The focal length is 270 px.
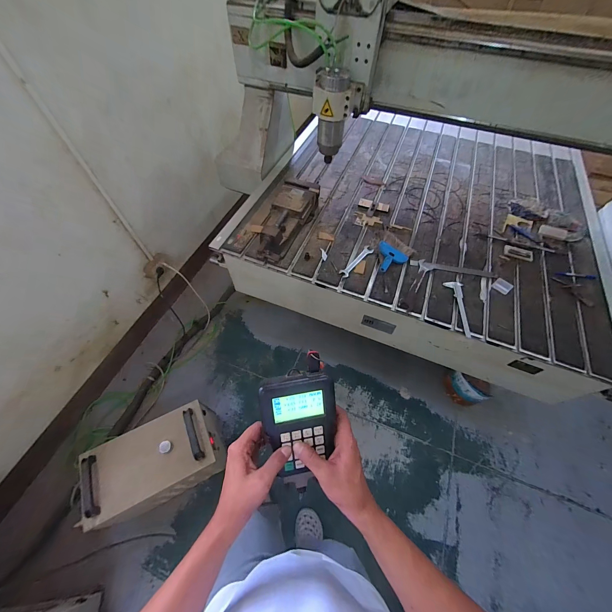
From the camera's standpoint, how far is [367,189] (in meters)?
1.286

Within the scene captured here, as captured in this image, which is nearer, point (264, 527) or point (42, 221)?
point (264, 527)

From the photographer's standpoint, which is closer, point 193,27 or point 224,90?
point 193,27

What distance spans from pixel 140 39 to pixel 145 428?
5.039 ft

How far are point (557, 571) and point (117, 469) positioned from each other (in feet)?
6.240

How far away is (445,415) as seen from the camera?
143.1 cm

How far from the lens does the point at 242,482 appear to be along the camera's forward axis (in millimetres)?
353

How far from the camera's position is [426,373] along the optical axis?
4.887 feet

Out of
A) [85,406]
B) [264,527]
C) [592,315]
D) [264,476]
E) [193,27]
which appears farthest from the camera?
[85,406]

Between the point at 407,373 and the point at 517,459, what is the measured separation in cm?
64.7

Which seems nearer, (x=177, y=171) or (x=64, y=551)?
(x=64, y=551)

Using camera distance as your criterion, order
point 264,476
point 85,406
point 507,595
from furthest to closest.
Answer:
point 85,406
point 507,595
point 264,476

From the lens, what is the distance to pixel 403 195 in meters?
1.272

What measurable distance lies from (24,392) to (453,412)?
203.8 cm

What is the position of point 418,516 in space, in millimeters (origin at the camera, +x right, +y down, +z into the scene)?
(510, 950, 1221)

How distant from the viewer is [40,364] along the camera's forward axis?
1.191 meters

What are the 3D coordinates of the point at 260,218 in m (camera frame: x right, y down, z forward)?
(-0.197, -0.381, 1.179)

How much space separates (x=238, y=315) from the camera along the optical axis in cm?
174.7

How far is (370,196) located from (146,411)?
160.2cm

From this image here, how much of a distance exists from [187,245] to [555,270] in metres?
1.955

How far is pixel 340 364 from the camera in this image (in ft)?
5.491

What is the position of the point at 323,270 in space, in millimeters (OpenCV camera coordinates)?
(64, -135, 1018)

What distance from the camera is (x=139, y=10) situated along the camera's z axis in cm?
102.7
